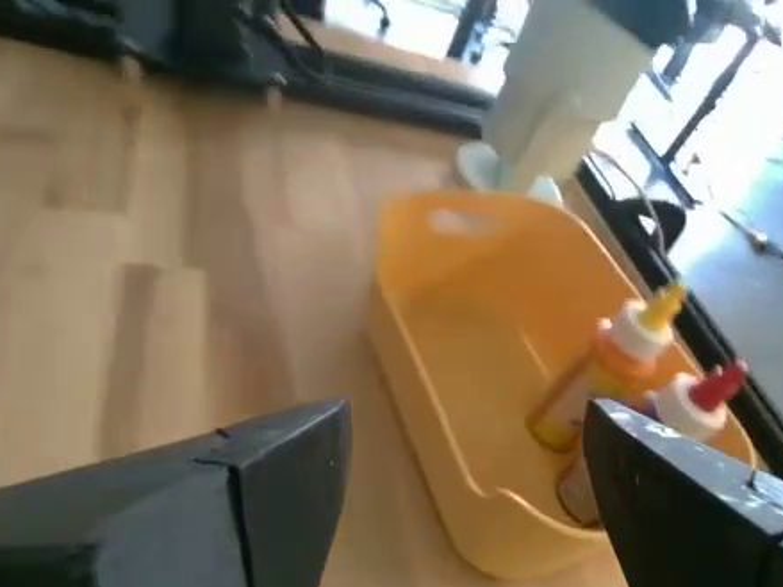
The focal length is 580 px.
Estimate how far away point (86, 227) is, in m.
0.321
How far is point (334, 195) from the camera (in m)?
0.426
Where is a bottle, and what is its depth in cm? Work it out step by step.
Pixel: (607, 373)
Edges: (589, 347), (641, 387)
Size in pixels = sqrt((641 - 589)**2 + (387 - 347)**2) = 66 px
Real size ~ 3.1 cm
Distance from the camera = focal length * real size / size in pixels = 580 * 3.1 / 66 = 27.2 cm
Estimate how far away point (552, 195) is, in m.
0.502
